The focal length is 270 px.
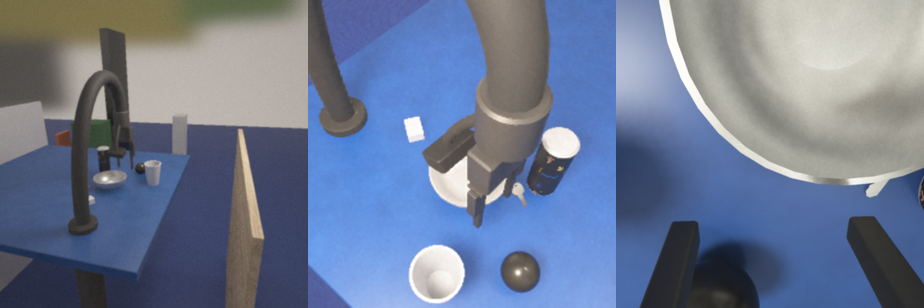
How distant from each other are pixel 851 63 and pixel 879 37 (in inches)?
0.64

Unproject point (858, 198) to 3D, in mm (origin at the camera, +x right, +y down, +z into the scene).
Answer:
(55, 28, 174)

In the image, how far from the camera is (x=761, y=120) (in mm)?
124

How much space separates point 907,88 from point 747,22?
81mm

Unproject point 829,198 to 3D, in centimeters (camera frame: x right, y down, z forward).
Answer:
(3.7, 2.8, 17.2)

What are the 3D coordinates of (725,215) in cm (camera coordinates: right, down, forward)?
(-2.8, 3.9, 17.1)

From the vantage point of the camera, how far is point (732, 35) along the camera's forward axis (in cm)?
11.8

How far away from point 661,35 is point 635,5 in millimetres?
16

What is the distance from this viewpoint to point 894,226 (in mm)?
186

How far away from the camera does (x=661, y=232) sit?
0.567 feet

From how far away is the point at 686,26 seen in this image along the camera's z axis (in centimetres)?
9.5

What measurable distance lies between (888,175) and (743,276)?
4.02 inches

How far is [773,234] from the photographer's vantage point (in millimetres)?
181

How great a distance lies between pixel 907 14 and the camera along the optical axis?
0.421ft

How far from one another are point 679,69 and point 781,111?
0.055 metres

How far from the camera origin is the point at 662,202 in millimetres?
164

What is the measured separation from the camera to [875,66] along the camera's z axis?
137mm
